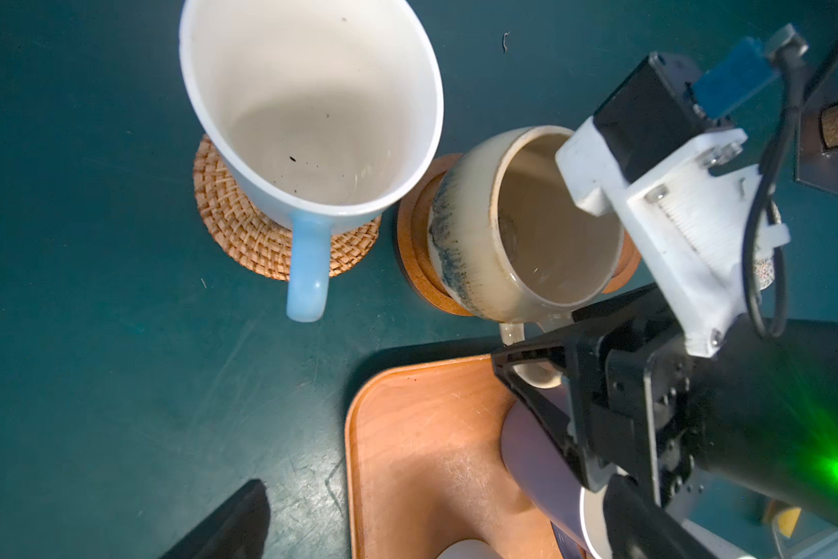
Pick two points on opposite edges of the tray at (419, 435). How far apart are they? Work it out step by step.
True size ~ 12.6 cm
Edge pixels: (447, 360), (457, 542)
Size in pixels = sqrt((457 - 447)**2 + (542 - 360)**2) = 182 px
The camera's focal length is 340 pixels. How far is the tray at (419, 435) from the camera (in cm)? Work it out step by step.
Distance from the camera = focal length * true size / size in pixels = 340 * 12.6 / 182 = 23.5 cm
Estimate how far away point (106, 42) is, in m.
0.173
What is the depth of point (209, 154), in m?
0.187
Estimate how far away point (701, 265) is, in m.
0.113
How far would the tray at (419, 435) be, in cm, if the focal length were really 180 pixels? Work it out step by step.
Distance from the camera = focal length * true size / size in pixels = 180 * 12.6 / 182 = 12.5 cm
